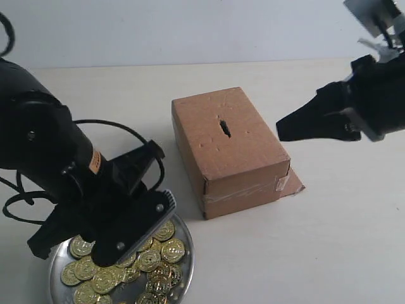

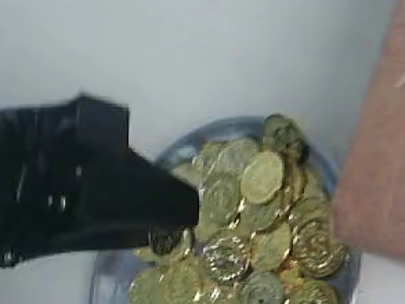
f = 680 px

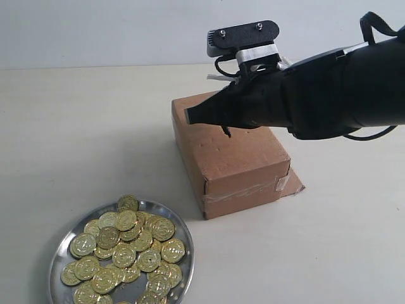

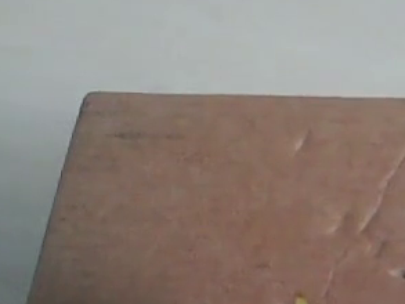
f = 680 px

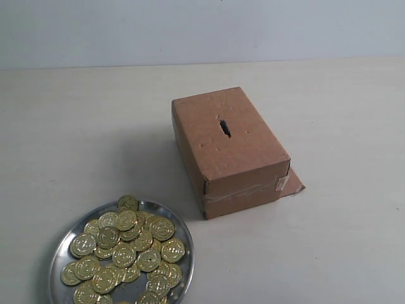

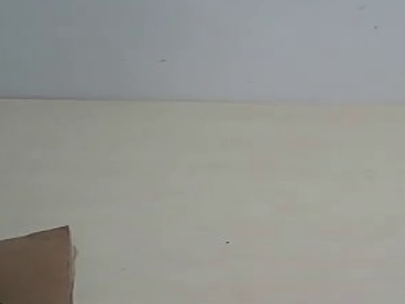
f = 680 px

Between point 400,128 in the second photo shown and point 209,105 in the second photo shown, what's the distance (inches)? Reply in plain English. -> A string stretched from point 400,128 in the second photo shown to point 209,105 in the second photo shown would measure 10.0 inches.
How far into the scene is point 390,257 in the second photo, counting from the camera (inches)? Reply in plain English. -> Point 390,257 in the second photo appears at a camera distance of 9.5 inches.
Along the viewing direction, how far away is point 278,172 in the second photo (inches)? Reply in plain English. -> The z-distance from the camera to point 278,172 in the second photo is 16.1 inches.
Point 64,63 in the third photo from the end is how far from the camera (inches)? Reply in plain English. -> Relative to the camera, point 64,63 in the third photo from the end sits at a depth of 14.9 inches.
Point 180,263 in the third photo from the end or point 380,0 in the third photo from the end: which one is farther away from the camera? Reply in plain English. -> From the camera's viewpoint, the farther of point 180,263 in the third photo from the end and point 380,0 in the third photo from the end is point 380,0 in the third photo from the end.
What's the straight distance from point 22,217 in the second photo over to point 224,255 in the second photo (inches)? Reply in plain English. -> The estimated distance from point 224,255 in the second photo to point 22,217 in the second photo is 6.5 inches.
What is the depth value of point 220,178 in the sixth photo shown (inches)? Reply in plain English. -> Point 220,178 in the sixth photo shown sits 22.6 inches from the camera.
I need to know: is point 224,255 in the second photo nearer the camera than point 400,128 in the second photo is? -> no
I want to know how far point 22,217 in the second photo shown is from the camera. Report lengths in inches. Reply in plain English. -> In camera coordinates, point 22,217 in the second photo shown has a depth of 11.4 inches.
